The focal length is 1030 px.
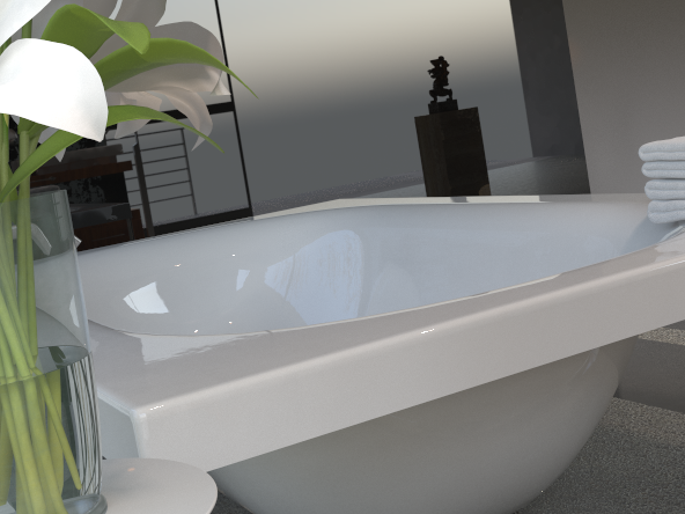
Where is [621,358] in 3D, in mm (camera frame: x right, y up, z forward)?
(454, -163, 1705)

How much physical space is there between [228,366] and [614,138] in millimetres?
4650

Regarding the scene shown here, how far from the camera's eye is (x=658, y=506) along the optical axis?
1.86 metres

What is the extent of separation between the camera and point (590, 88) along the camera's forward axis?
17.7 feet

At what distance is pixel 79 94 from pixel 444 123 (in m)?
4.41

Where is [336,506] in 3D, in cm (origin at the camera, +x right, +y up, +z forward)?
(-1, -38, 162)

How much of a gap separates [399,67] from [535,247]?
274 centimetres

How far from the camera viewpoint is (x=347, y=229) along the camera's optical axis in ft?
9.54

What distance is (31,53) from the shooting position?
2.12ft

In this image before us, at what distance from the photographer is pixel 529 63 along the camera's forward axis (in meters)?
5.19

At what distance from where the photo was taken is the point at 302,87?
458 cm

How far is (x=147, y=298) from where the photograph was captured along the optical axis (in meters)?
2.84

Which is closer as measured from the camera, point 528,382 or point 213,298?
point 528,382

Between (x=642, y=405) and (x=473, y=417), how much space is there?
1.03 m

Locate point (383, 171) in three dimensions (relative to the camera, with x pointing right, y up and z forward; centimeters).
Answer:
(19, 40, 480)

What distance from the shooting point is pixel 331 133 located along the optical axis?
4.66m

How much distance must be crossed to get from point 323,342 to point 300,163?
3413 millimetres

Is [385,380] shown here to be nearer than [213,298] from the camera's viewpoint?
Yes

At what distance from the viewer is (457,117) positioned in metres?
4.99

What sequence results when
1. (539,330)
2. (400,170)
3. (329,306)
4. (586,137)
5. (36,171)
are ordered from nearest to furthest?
1. (539,330)
2. (329,306)
3. (36,171)
4. (400,170)
5. (586,137)

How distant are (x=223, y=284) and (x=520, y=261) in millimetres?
998

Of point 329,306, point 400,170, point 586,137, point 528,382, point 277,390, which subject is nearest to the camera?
point 277,390

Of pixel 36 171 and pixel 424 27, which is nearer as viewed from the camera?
pixel 36 171
